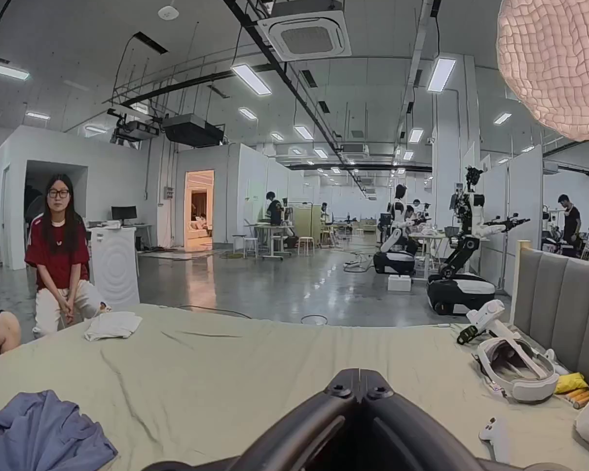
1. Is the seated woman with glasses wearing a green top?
No, the seated woman's top is red.
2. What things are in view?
Bed, crumpled blue-grey cloth, white cloth, white headset, controllers, robots, people, ceiling lights
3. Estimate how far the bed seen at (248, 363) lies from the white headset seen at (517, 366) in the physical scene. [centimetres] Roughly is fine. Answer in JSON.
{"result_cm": 84}
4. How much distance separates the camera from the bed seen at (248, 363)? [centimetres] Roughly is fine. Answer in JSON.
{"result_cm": 81}
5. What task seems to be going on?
It looks like the gripper may be about to handle or fold the cloth on the bed, though it isn't holding anything visible yet.
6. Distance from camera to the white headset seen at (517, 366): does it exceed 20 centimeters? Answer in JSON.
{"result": true}
